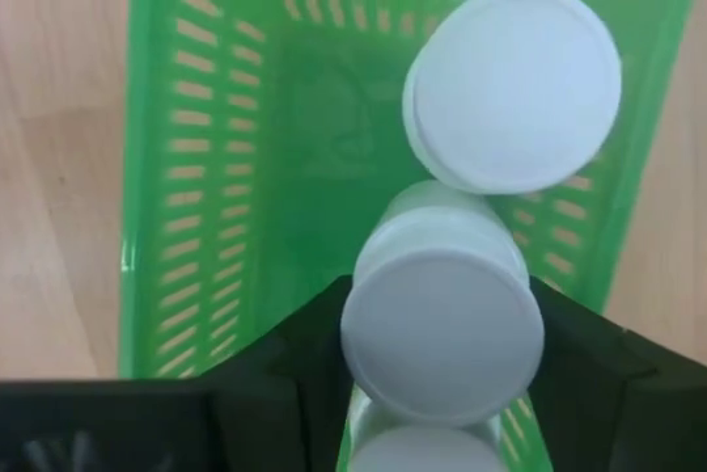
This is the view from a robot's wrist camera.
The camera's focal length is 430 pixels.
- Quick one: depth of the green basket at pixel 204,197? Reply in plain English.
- The range from the camera to the green basket at pixel 204,197 is 12.1 cm.
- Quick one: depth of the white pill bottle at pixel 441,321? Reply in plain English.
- The range from the camera to the white pill bottle at pixel 441,321 is 7.6 cm.
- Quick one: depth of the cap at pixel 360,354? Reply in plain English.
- The range from the camera to the cap at pixel 360,354 is 7.8 cm.
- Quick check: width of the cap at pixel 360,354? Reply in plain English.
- The true width of the cap at pixel 360,354 is 3.8 cm.
